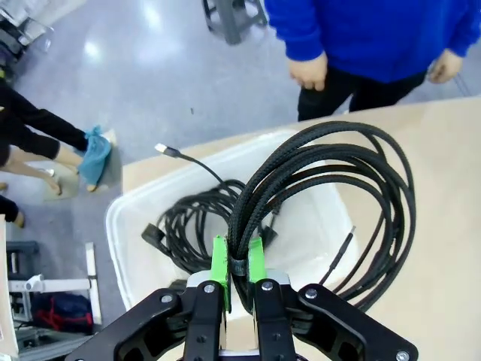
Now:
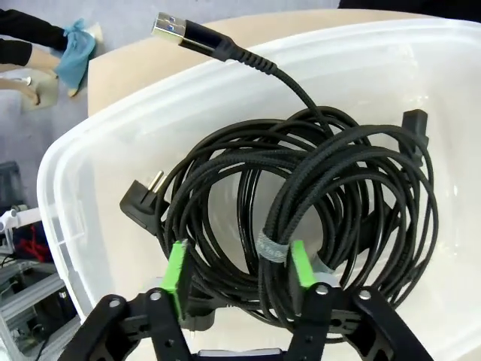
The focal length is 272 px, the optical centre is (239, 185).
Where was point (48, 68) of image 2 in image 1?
[71, 164]
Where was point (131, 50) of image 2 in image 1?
[147, 161]
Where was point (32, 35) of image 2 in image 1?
[59, 134]
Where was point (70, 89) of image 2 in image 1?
[89, 185]
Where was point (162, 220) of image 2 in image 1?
[162, 243]
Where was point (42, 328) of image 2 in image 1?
out of view
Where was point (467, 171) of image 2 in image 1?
[320, 204]
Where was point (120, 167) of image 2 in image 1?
[143, 217]
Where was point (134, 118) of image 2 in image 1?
[151, 191]
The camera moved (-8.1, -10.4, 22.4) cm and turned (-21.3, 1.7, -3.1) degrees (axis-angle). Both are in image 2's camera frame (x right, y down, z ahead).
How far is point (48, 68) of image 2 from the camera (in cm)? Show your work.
Match in image 1: (71, 164)
Lens distortion: too large to triangulate
Depth by eye: about 101.5 cm
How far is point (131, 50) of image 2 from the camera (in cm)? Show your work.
Match in image 1: (147, 161)
Lens distortion: too large to triangulate
Depth by eye: about 24.5 cm
